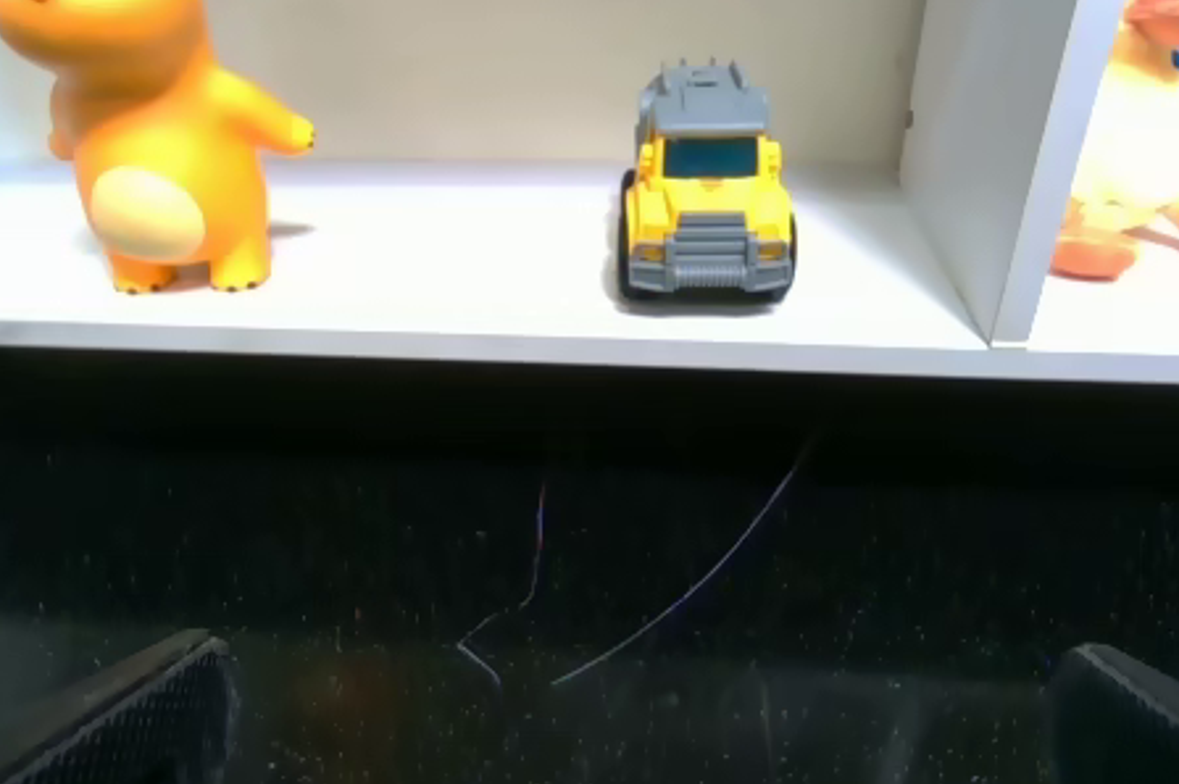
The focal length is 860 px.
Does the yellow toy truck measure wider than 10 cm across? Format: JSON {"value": false}
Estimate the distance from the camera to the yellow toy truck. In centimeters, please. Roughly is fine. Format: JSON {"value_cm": 28}
